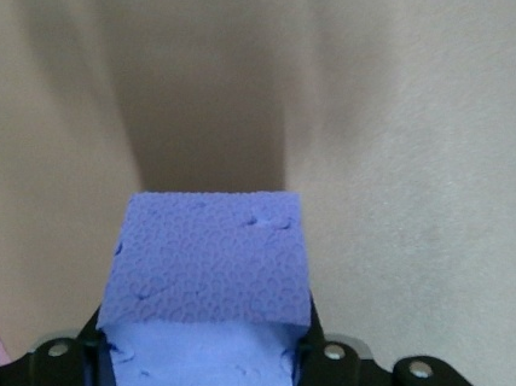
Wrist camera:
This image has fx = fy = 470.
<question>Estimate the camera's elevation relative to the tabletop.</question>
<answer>18.2 centimetres</answer>
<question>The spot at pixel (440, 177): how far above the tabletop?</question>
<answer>0.0 centimetres</answer>
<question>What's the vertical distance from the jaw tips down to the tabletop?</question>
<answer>5.6 centimetres</answer>
